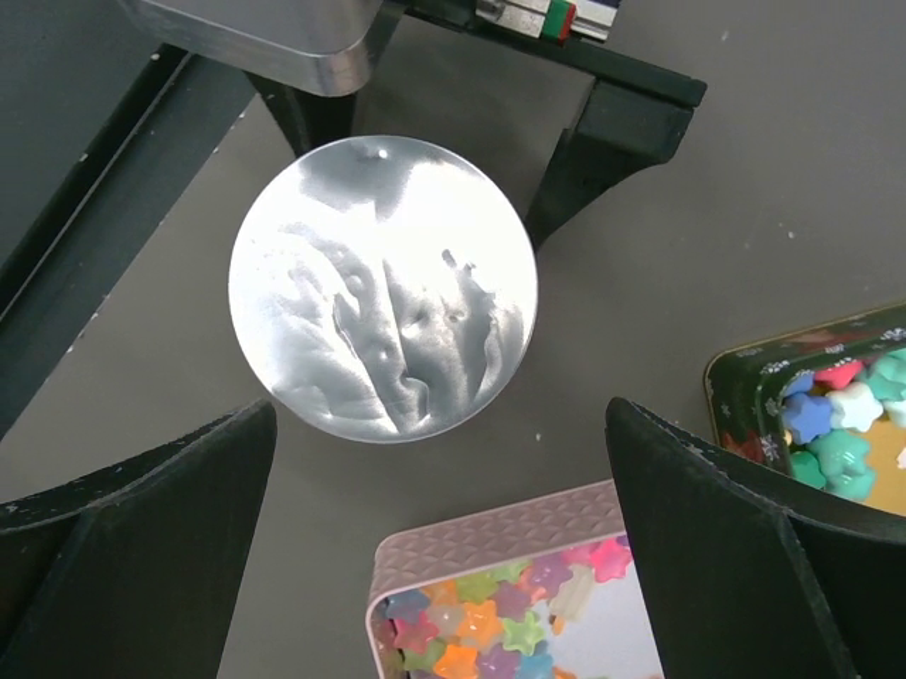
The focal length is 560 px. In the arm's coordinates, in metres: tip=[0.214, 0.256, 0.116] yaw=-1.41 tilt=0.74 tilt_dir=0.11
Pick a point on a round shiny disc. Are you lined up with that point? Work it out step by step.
Round shiny disc: pixel (385, 279)
Spot straight below the gripper: (438, 415)
Error right in the image ~ -0.014 m
Error up in the image ~ 0.037 m
Image right, in the arm's axes = (cos(yaw), sin(yaw)) = (cos(-1.41), sin(-1.41)) = (0.160, -0.987)
Image up, in the arm's axes = (-sin(yaw), cos(yaw)) = (0.987, 0.160)
Move = error right * image right + error up * image up = -0.014 * (0.160, -0.987) + 0.037 * (0.987, 0.160) = (0.034, 0.020) m
Goal = tip + move = (0.214, 0.256) + (0.034, 0.020) = (0.248, 0.276) m
Length of the move = sqrt(0.034**2 + 0.020**2) = 0.039 m
Lined up (within 0.02 m)? 0.039 >= 0.02, so no
